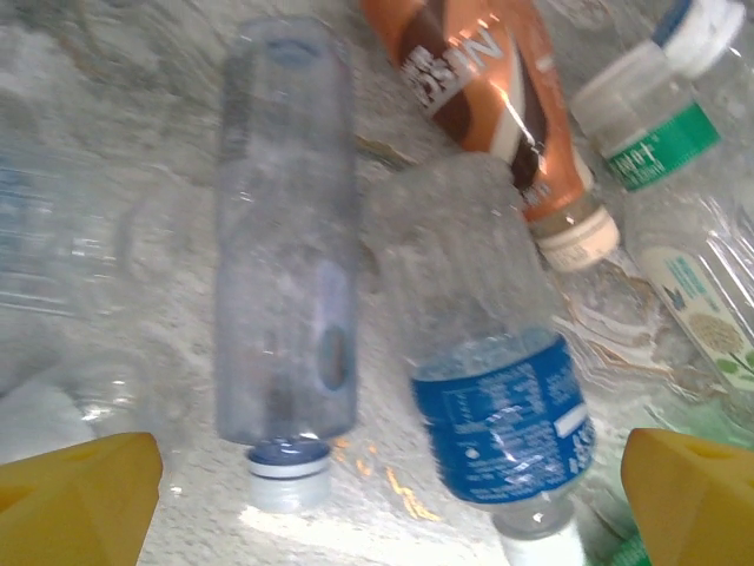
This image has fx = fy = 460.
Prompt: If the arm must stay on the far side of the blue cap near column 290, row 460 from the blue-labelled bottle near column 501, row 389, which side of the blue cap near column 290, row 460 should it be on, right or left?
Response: Left

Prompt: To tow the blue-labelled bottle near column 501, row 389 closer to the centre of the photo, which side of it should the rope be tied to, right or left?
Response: Left

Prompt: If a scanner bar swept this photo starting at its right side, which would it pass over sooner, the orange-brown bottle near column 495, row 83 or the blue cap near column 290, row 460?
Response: The orange-brown bottle

